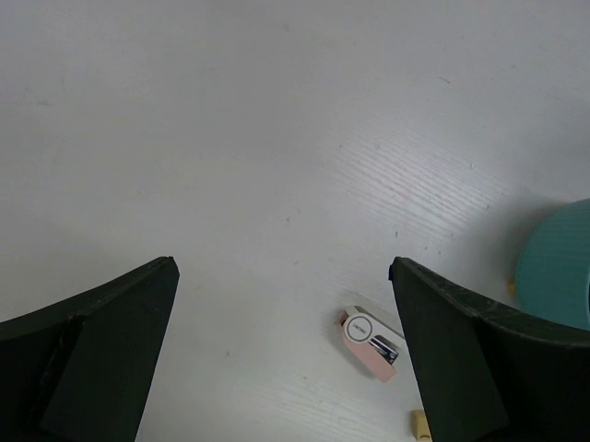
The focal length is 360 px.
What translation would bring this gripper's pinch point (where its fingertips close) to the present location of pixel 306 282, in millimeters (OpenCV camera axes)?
(14, 33, 167)

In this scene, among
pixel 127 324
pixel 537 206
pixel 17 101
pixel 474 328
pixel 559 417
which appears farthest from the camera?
pixel 537 206

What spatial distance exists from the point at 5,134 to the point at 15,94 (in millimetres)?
35

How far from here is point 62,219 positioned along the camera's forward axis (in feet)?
0.99

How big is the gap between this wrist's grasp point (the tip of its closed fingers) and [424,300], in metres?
0.06

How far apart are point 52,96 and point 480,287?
41.2 cm

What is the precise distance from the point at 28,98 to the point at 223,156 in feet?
0.56

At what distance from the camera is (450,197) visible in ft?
1.07

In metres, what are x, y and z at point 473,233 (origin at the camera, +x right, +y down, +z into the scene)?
(0.160, 0.007, 0.327)

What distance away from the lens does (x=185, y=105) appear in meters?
0.31

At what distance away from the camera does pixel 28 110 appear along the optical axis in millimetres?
302

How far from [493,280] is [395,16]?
256mm

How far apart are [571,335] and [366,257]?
0.829 ft

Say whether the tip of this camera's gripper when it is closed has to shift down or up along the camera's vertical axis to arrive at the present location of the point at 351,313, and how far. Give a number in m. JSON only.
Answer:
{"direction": "down", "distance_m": 0.056}

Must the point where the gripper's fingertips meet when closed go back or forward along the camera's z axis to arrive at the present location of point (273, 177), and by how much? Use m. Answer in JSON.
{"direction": "forward", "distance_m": 0.166}

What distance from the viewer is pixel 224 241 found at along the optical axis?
31.2 cm

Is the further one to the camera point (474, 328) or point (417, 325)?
point (417, 325)

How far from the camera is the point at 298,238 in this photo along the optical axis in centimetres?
31.6

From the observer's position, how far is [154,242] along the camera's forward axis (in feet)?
1.01

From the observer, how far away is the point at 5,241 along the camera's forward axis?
0.985 ft

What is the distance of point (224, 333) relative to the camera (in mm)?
312

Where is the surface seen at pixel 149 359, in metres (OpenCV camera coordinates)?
(-0.051, 0.046, 0.124)

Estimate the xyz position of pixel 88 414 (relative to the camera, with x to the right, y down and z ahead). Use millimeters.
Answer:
(-52, 47, 89)

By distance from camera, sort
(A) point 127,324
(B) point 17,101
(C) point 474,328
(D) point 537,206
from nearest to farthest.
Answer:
(C) point 474,328
(A) point 127,324
(B) point 17,101
(D) point 537,206

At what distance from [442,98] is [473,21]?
0.258ft

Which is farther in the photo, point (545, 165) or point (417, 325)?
point (545, 165)
